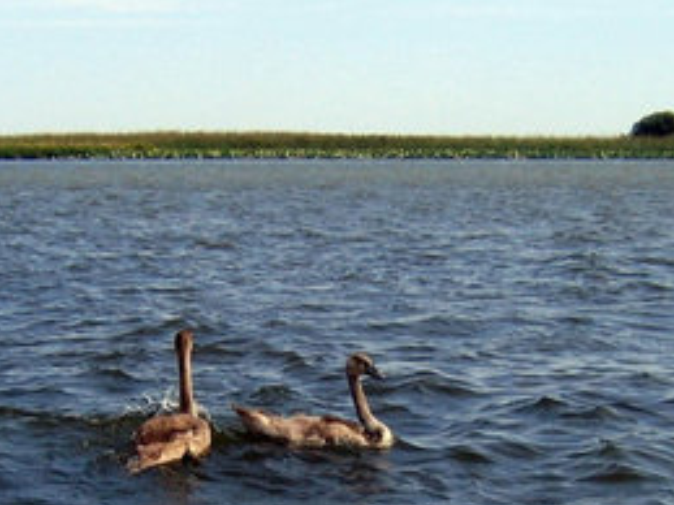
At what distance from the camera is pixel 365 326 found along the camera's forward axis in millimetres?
29214

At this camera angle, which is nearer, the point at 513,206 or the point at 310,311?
the point at 310,311

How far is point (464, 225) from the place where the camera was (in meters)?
58.5

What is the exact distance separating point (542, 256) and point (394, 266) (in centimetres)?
507

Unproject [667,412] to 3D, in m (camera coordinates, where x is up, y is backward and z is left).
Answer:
(-1.91, -20.60, -3.95)

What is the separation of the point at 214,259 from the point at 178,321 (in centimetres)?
1460

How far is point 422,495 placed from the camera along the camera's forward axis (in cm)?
1642

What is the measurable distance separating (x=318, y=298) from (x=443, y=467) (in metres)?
16.4

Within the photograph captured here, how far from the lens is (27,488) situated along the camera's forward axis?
16705mm

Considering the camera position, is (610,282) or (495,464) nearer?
(495,464)

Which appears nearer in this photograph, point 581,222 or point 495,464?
point 495,464

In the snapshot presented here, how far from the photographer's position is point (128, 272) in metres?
40.4

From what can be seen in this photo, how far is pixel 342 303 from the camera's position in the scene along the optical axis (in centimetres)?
3309

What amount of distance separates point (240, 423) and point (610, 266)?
2257 centimetres

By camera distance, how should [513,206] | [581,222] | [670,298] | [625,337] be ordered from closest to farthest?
[625,337], [670,298], [581,222], [513,206]

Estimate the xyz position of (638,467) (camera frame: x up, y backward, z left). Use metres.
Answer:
(-2.14, -17.23, -3.01)

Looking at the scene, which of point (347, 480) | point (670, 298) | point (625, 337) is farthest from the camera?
point (670, 298)

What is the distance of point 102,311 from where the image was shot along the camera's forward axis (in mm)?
31804

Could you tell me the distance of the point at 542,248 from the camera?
47509 mm

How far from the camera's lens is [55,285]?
37.0 metres

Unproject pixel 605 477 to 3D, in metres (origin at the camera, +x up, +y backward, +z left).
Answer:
(-2.21, -16.94, -2.63)

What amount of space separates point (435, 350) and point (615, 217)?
1506 inches

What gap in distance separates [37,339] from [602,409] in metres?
10.2
